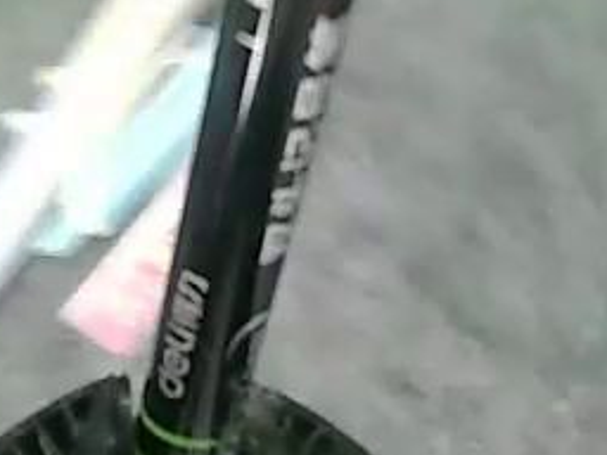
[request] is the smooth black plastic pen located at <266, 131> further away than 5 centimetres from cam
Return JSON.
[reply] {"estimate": true}
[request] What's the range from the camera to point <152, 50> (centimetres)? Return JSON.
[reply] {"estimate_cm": 23.0}
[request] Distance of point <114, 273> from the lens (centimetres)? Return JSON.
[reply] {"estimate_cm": 24.2}
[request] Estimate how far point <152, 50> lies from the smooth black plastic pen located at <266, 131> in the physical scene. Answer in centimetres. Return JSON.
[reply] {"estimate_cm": 13.7}
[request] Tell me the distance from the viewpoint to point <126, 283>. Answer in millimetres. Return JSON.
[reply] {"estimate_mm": 243}
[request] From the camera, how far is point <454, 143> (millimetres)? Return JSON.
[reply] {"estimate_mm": 245}
